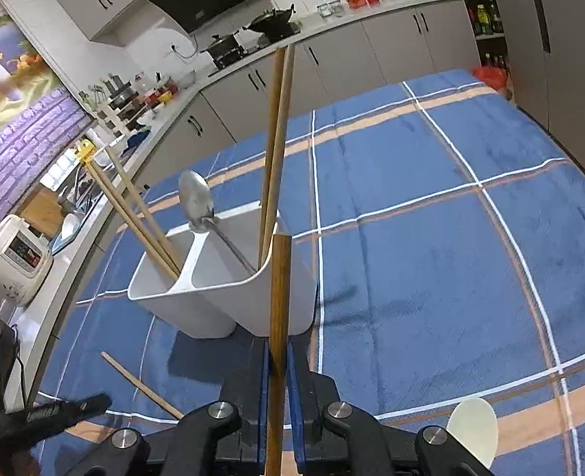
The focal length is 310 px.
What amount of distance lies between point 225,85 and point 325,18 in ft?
2.904

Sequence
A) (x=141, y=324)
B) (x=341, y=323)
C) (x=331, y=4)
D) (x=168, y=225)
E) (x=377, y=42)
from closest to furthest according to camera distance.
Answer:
(x=341, y=323) → (x=141, y=324) → (x=168, y=225) → (x=377, y=42) → (x=331, y=4)

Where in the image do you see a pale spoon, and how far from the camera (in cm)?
(475, 429), 14.2 cm

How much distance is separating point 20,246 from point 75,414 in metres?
0.903

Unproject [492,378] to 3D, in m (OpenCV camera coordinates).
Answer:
(0.137, 0.089, 0.161)

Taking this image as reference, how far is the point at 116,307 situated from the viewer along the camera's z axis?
0.415m

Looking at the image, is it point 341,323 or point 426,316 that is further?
point 341,323

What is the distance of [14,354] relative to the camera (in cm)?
58.3

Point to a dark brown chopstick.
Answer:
[279, 303]

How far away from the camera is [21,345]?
2.016 feet

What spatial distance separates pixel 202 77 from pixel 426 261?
232.2 centimetres

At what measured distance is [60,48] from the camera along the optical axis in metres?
1.363

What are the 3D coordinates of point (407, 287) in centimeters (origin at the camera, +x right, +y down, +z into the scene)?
(9.5, 3.9, 24.0)

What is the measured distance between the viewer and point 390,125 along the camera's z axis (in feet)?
1.356

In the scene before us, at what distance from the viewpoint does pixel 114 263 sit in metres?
0.521

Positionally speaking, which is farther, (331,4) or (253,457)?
(331,4)

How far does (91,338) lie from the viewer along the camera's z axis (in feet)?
1.289

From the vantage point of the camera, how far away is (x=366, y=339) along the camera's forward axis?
226mm

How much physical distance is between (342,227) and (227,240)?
0.124 meters

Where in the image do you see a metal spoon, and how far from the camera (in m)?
[197,202], 0.251 m
